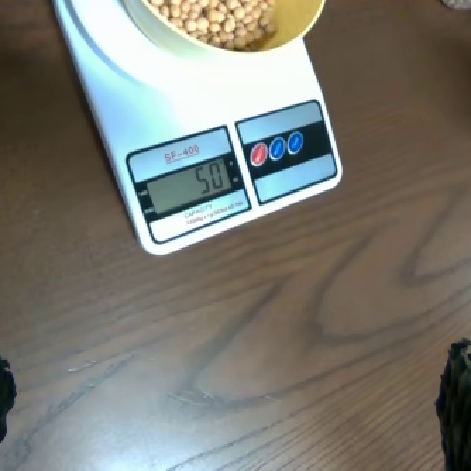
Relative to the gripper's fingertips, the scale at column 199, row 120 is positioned 1 inch left, 0 inches up and 8 inches forward.
